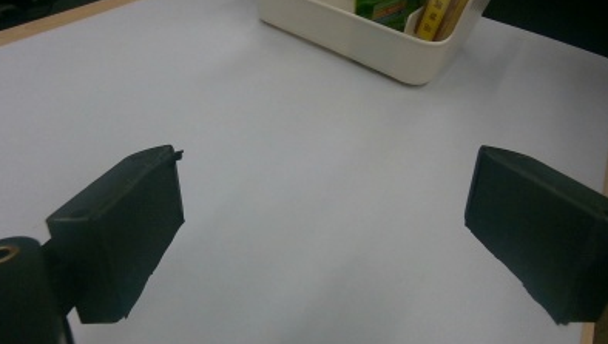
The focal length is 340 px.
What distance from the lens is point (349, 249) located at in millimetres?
206

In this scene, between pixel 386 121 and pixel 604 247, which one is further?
pixel 386 121

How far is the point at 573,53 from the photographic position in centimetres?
40.2

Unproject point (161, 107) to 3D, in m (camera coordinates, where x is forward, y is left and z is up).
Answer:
(0.281, 0.120, 0.054)

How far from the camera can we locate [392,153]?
265mm

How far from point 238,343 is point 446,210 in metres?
0.159

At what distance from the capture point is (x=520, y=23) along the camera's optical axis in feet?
1.547

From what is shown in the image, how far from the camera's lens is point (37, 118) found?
0.854 ft

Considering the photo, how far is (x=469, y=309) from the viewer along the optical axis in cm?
18.7

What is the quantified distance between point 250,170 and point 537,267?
0.194 meters

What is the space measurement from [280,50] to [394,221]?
8.89 inches

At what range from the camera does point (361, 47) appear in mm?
324

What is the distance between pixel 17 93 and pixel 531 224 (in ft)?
1.189

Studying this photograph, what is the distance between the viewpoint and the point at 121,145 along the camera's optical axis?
0.814ft

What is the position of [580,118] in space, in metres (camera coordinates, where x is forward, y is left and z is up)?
(0.318, -0.263, 0.051)

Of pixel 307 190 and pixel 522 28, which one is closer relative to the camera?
pixel 307 190

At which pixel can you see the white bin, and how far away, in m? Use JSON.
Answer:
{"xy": [377, 42], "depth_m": 0.310}

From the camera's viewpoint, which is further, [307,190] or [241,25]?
[241,25]
